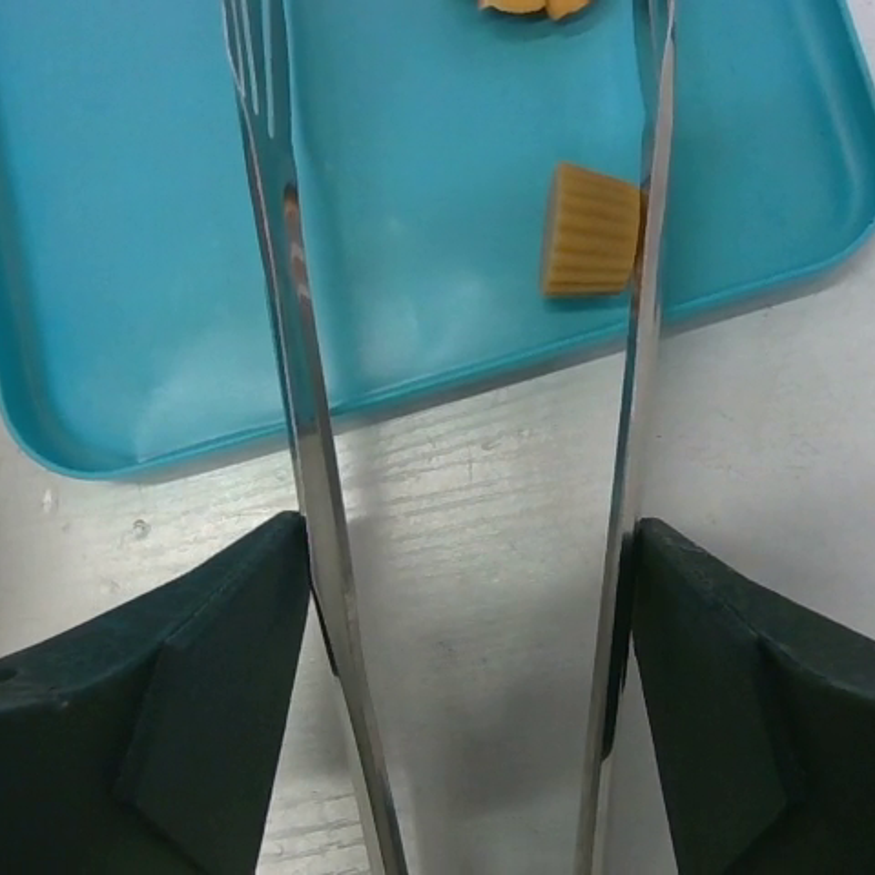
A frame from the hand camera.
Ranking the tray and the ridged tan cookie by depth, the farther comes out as the tray.
